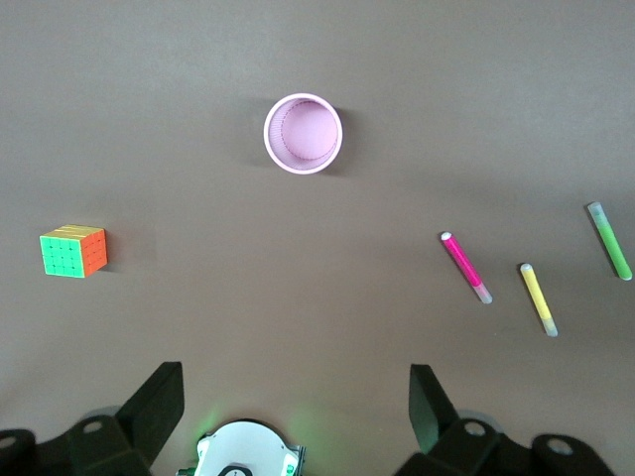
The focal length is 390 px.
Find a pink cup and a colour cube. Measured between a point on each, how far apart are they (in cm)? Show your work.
Pink cup: at (303, 124), depth ≈ 52.4 cm
Colour cube: at (73, 248), depth ≈ 54.6 cm
Offset in the image plane ≈ 37.0 cm
Depth offset = 54.6 - 52.4 = 2.2 cm
Straight-line distance = sqrt(offset in the image plane^2 + depth offset^2) = sqrt(37.0^2 + 2.2^2) = 37.1 cm
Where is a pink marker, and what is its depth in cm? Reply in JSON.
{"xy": [448, 240], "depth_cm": 55.7}
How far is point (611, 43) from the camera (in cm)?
47.5
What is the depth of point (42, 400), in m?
0.710
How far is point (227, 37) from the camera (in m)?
0.499
